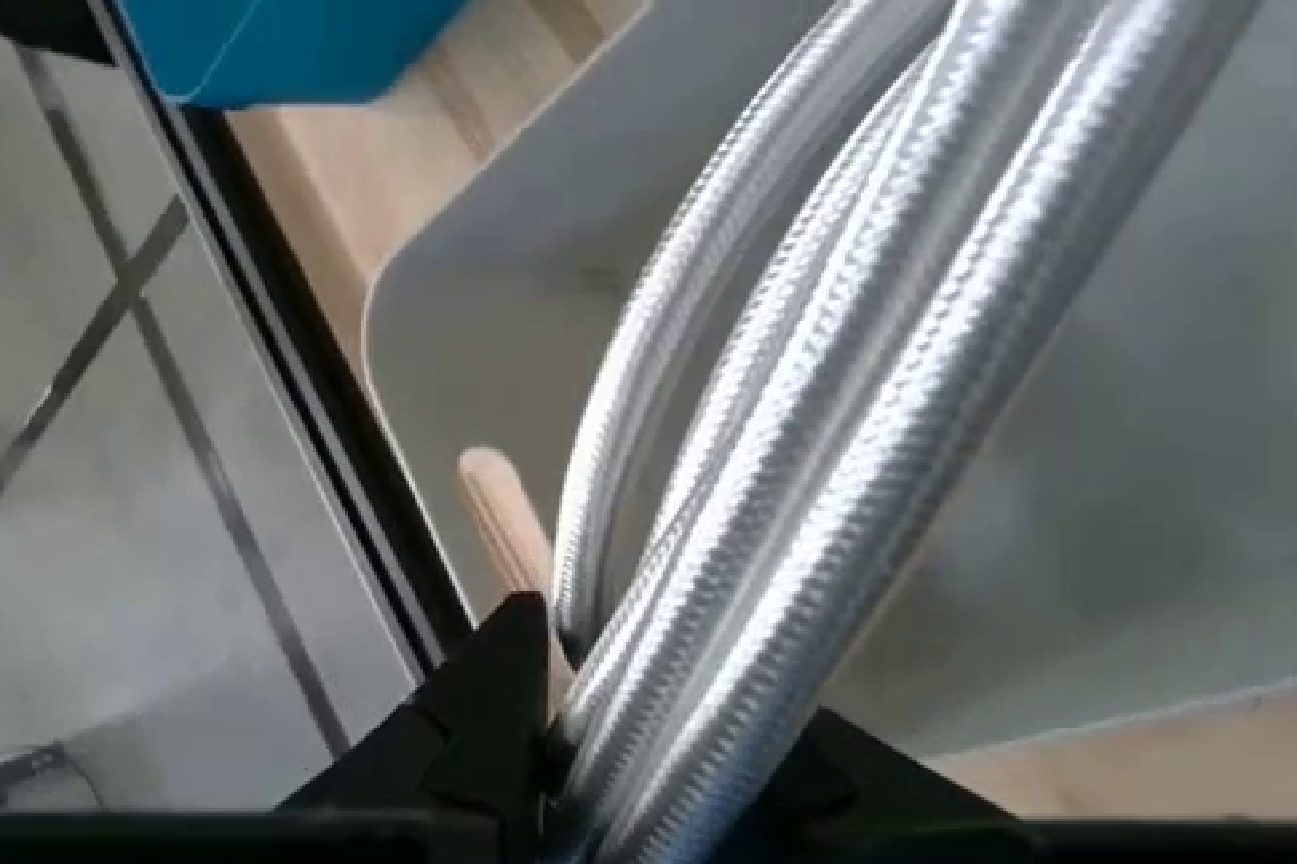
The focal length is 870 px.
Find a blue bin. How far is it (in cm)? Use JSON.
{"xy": [233, 52], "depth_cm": 22.8}
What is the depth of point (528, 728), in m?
0.07
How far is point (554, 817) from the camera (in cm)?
7.1
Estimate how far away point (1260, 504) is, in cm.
16.8
